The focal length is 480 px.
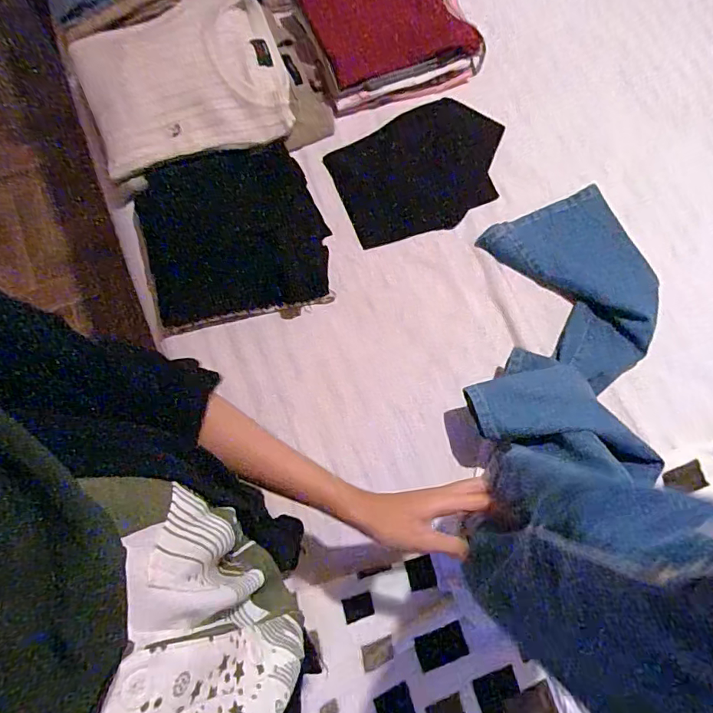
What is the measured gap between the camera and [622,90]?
80.1 cm

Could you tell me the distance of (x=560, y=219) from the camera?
0.687 m

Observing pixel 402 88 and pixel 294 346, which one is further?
pixel 402 88

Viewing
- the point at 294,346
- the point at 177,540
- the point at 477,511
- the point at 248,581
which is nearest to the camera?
the point at 177,540

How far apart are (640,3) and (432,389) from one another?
774mm

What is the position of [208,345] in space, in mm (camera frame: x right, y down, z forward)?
(-195, -15, 630)

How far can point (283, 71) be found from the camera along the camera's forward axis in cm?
69.2

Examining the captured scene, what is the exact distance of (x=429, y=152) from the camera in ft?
2.341

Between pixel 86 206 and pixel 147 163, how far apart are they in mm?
117

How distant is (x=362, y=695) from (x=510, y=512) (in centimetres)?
30.2

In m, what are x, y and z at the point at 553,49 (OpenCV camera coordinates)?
(0.325, -0.507, 0.787)

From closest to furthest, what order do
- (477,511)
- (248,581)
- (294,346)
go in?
(248,581) → (477,511) → (294,346)

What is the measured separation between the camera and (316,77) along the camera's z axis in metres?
0.740

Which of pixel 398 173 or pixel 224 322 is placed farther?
pixel 398 173

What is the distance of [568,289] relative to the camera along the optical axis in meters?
0.667

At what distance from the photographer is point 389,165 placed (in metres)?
0.721

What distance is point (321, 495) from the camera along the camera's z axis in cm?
42.0

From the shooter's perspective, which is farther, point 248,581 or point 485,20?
point 485,20

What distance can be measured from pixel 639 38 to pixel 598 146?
0.224 metres

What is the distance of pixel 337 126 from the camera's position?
0.751 meters

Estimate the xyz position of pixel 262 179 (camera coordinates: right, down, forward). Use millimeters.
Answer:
(-138, -261, 702)

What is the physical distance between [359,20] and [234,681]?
915 mm

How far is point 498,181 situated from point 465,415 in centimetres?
36.4
